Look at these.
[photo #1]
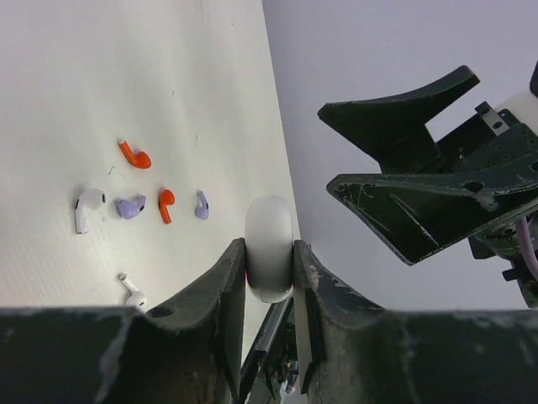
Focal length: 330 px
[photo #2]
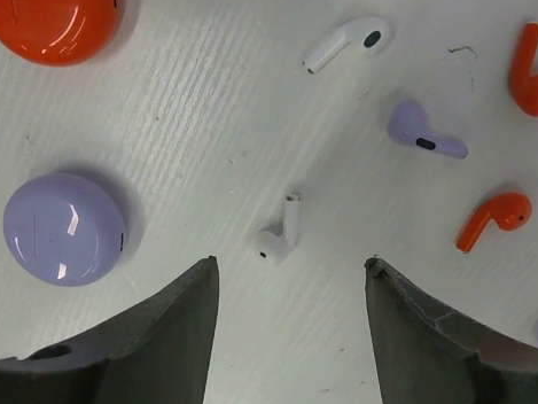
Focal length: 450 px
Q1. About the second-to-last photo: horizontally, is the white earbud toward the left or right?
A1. left

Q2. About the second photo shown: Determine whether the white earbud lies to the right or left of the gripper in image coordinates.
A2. right

